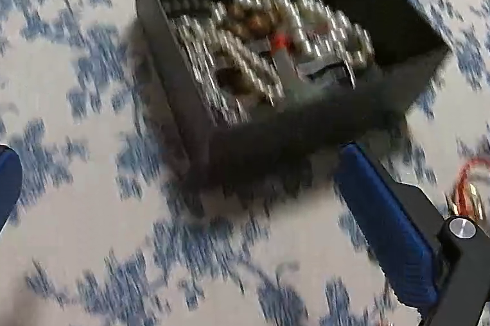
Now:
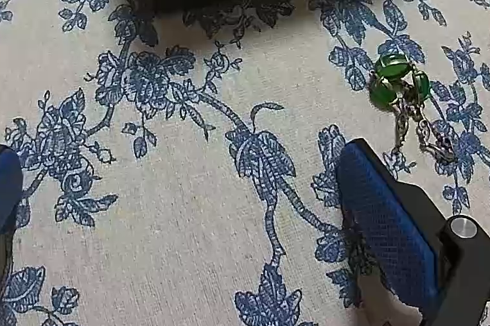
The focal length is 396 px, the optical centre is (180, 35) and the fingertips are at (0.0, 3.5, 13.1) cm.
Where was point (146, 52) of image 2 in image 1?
[194, 223]
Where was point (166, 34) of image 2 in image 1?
[210, 206]
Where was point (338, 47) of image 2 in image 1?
[345, 214]
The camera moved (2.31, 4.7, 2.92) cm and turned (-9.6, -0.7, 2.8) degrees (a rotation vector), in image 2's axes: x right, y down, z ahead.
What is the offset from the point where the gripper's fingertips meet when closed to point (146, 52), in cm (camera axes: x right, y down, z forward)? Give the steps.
Same point in image 1: (194, 223)
Lens distortion: too large to triangulate
Estimated depth ≈ 13.9 cm
Right of the camera = (x − centre x) × depth / focal length = (146 − 180) × 13.9 / 396 = -1.2 cm
Down from the camera = (y − centre y) × depth / focal length = (52 − 35) × 13.9 / 396 = 0.6 cm
Offset = (right, down, depth) − fingertips = (-1.2, 0.6, 13.9) − (0.0, 3.5, 13.1) = (-1.2, -2.9, 0.8) cm
Would the fingertips close on that exact spot? no
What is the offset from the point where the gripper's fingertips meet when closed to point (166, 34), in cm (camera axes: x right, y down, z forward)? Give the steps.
Same point in image 1: (210, 206)
Lens distortion: too large to triangulate
Estimated depth ≈ 14.4 cm
Right of the camera = (x − centre x) × depth / focal length = (166 − 180) × 14.4 / 396 = -0.5 cm
Down from the camera = (y − centre y) × depth / focal length = (34 − 35) × 14.4 / 396 = 0.0 cm
Offset = (right, down, depth) − fingertips = (-0.5, 0.0, 14.4) − (0.0, 3.5, 13.1) = (-0.5, -3.5, 1.3) cm
Would the fingertips close on that exact spot? no
